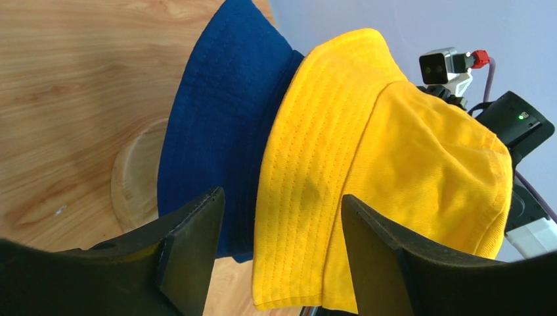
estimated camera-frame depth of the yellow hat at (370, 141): 0.16 m
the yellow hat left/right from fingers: 0.05 m right
